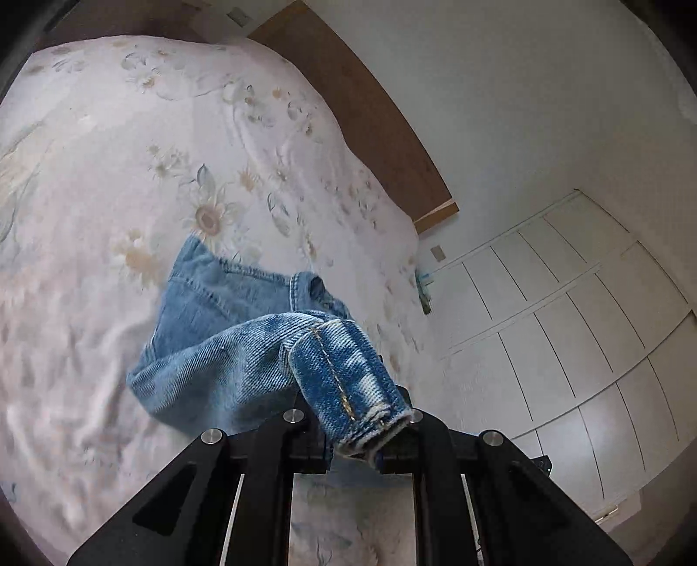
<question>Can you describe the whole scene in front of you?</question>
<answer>I see a bed with a pale floral cover, and my gripper is holding part of a blue denim item that lies on it. White panelled doors line the wall on the right. A brown wooden panel stands against a plain pale wall beyond the bed.</answer>
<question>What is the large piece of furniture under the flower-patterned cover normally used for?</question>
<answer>Sleeping or resting</answer>
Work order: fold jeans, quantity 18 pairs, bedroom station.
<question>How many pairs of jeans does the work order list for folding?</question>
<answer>The work order lists 18 pairs of jeans.</answer>
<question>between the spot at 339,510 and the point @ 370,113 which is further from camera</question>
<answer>The point @ 370,113.</answer>
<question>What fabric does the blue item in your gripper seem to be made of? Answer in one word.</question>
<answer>Denim</answer>
